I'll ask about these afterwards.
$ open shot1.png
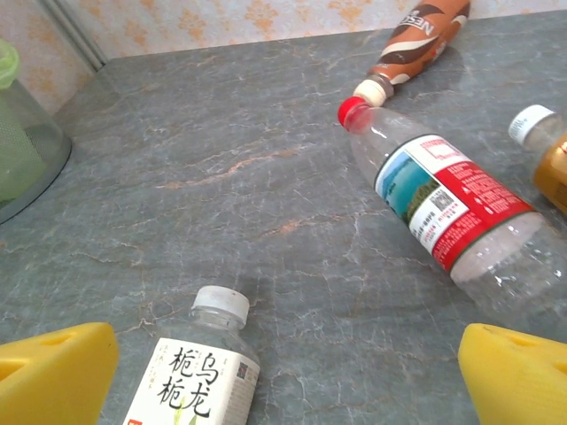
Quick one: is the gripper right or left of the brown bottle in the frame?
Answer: left
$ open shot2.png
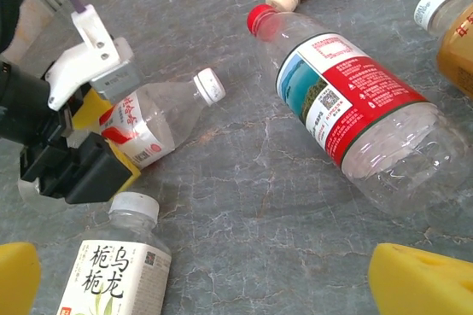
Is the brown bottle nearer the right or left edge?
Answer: right
